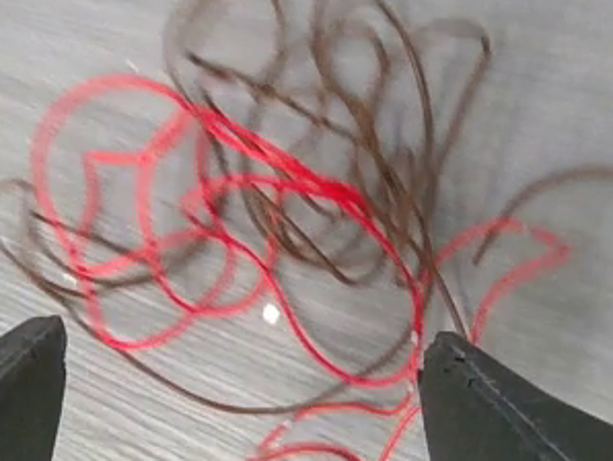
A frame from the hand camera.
| the point at column 348, row 412 camera depth | 24 cm |
| the point at column 607, row 48 camera depth | 21 cm |
| the point at column 15, row 105 camera depth | 29 cm |
| the point at column 91, row 165 camera depth | 28 cm |
| the point at column 122, row 363 camera depth | 28 cm |
| the point at column 354, row 441 camera depth | 24 cm |
